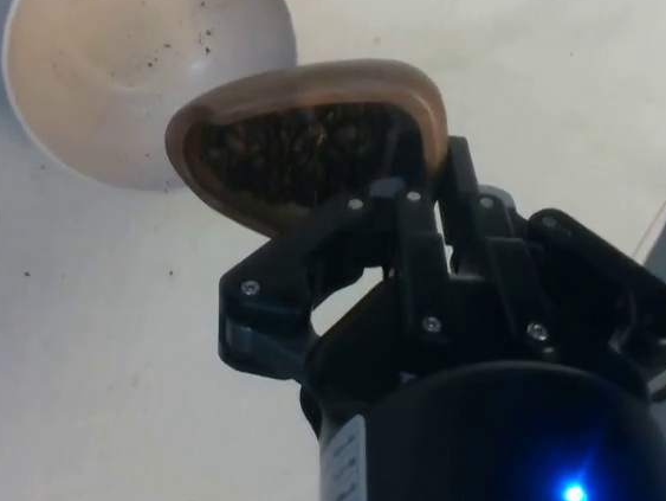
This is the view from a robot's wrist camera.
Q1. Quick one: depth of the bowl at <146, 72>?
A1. 348 mm

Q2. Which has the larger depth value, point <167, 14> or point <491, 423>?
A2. point <167, 14>

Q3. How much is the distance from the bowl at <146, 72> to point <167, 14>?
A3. 29 mm

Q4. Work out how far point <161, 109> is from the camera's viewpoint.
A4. 355 mm

